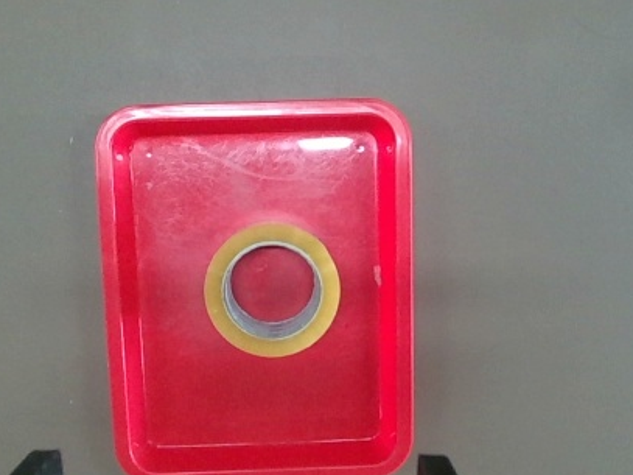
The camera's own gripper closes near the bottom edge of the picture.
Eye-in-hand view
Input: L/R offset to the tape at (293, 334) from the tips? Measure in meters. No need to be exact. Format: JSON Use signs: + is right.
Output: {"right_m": 0.02}
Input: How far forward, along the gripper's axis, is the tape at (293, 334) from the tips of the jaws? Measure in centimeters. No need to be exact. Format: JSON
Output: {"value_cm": 34}
